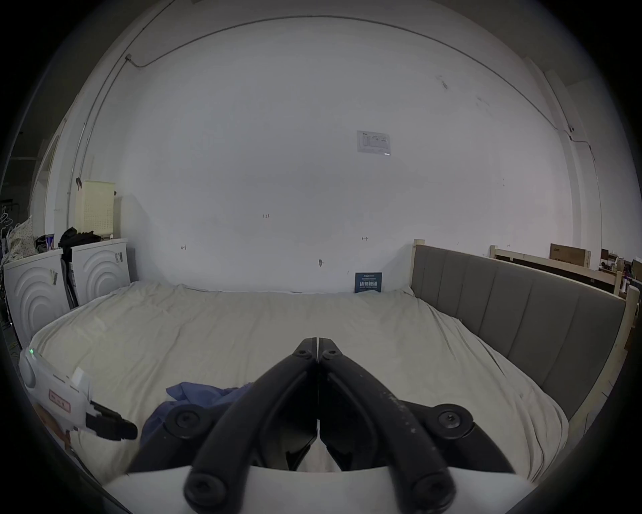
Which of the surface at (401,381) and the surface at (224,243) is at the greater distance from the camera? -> surface at (224,243)
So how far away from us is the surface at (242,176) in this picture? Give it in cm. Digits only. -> 107.8
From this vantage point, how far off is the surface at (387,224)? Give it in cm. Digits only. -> 114.7
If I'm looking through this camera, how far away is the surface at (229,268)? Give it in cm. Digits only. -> 115.8
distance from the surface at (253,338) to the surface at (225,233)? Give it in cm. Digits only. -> 79.0
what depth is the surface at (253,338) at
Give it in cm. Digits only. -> 59.6
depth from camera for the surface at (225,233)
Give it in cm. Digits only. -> 112.7
